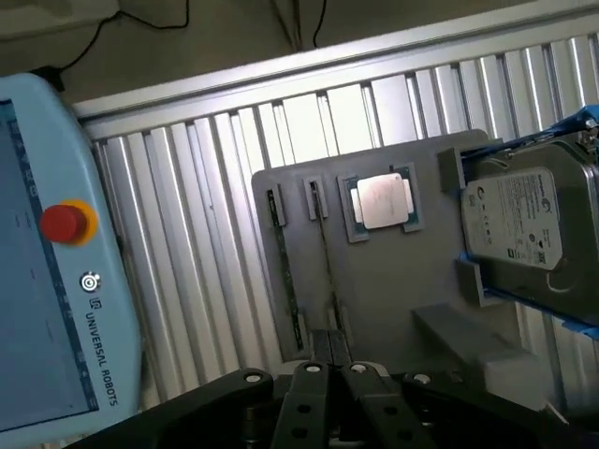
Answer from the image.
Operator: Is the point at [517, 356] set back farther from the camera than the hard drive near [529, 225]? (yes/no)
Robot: No.
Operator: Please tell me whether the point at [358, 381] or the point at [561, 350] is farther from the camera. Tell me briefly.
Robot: It's the point at [561, 350].
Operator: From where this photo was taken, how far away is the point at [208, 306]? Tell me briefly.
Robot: The point at [208, 306] sits about 33.4cm away.
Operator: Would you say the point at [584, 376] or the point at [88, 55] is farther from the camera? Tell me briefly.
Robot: The farther one is the point at [88, 55].
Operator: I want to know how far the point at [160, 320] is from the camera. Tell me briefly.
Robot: 33.4cm or so.
